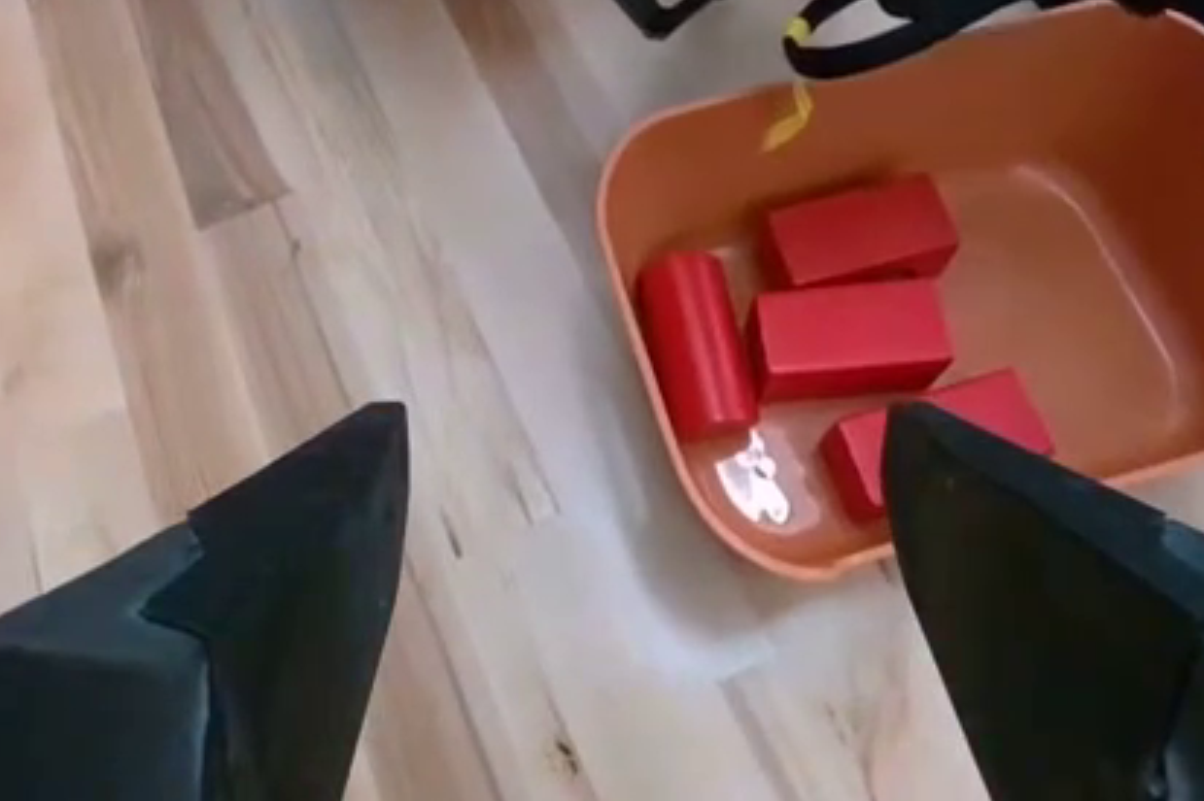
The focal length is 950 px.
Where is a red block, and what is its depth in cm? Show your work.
Pixel: (870, 234)
Edge pixels: (766, 261), (950, 219)
Size in the image = sqrt((950 - 766)^2 + (261 - 219)^2) = 189 px
Actual size ≈ 6.5 cm
Distance = focal length * actual size / size in the image = 950 * 6.5 / 189 = 32.7 cm
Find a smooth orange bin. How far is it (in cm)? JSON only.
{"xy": [1193, 350], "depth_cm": 31.8}
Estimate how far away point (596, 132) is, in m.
0.386
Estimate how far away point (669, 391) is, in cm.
31.5
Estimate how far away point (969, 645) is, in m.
0.086
